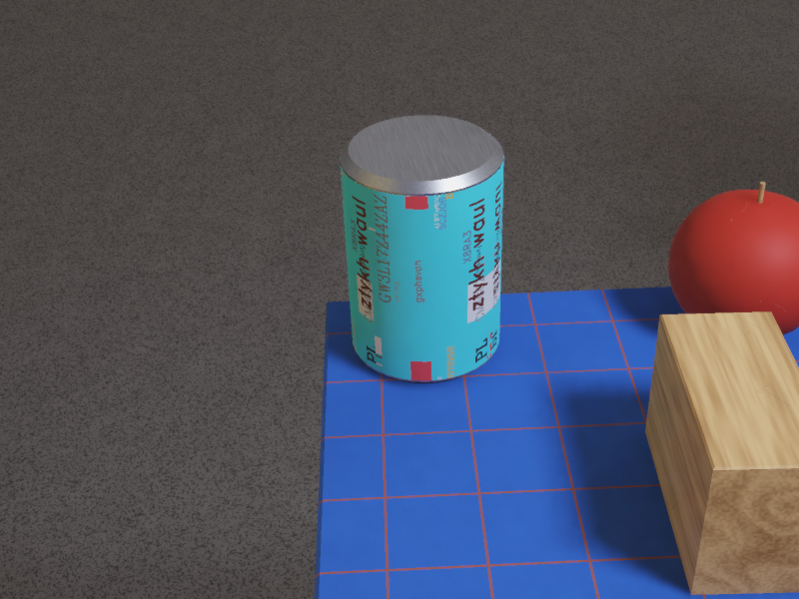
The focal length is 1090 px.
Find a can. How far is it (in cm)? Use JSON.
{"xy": [423, 246], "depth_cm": 47.7}
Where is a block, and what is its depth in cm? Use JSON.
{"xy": [728, 449], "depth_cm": 38.5}
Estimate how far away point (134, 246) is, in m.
2.384
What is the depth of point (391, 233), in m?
0.477
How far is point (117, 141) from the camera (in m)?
2.820
